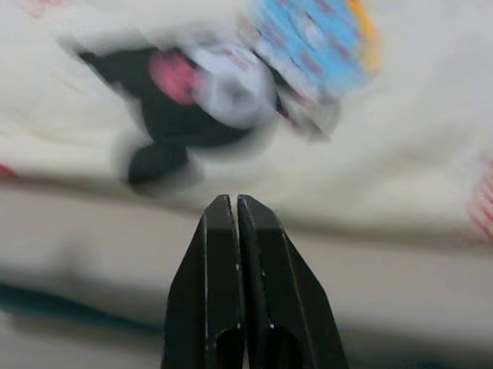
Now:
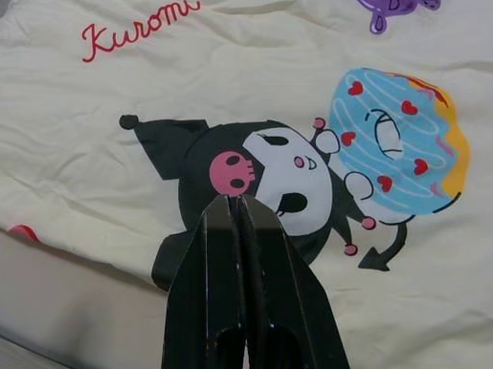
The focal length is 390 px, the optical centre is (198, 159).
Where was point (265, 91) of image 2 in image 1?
[205, 14]
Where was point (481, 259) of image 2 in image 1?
[400, 116]
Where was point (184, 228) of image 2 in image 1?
[152, 141]
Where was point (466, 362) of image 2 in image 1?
[399, 197]
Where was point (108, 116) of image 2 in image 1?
[63, 56]
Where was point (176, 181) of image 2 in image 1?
[138, 100]
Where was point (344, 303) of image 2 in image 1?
[298, 172]
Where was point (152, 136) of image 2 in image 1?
[110, 67]
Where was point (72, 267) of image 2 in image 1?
[51, 195]
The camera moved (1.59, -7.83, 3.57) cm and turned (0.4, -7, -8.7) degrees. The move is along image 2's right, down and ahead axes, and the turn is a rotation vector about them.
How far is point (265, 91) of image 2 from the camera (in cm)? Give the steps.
Match in image 1: (205, 14)
Lens distortion: small
With the camera's turn undone = (205, 14) rotated by (-0.4, 7, 8.7) degrees = (275, 22)
Shift in y = 22 - 91 = -69 px
Pixels from centre = 22 - 159 = -137 px
Depth = (focal length × move down - pixels from centre × move ahead) / shift = (390 × (-7.83) - (-137) × 3.57) / (-69) = (-3053.7 - (-489.09)) / (-69) = -2564.61 / (-69) = 37.2 cm
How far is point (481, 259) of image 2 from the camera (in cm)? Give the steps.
Match in image 1: (400, 116)
Lens distortion: small
With the camera's turn undone = (400, 116) rotated by (-0.4, 7, 8.7) degrees = (469, 153)
Shift in y = 153 - 259 = -106 px
Pixels from centre = 153 - 159 = -6 px
Depth = (focal length × move down - pixels from centre × move ahead) / shift = (390 × (-7.83) - (-6) × 3.57) / (-106) = (-3053.7 - (-21.42)) / (-106) = -3032.28 / (-106) = 28.6 cm
